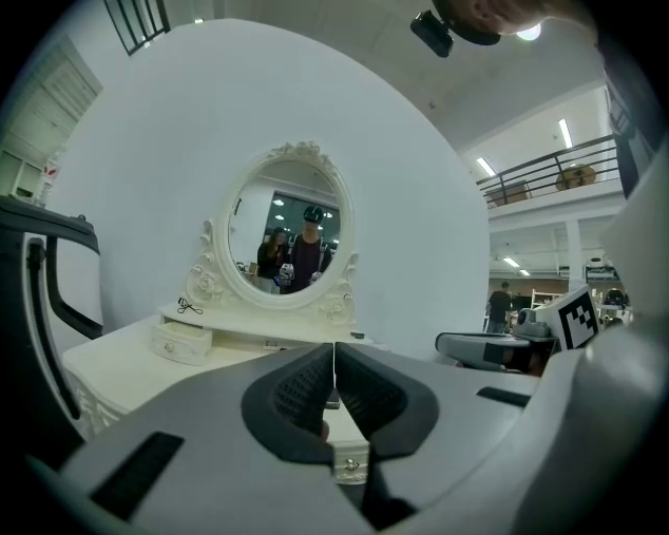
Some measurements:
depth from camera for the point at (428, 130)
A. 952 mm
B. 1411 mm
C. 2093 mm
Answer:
A
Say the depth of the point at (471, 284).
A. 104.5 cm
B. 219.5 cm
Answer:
A
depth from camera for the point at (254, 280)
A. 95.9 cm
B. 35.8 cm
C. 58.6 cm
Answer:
C
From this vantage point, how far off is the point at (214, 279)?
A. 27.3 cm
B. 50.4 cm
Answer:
B
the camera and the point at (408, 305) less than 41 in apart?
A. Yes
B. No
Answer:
A
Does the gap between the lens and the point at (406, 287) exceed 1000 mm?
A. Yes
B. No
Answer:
B
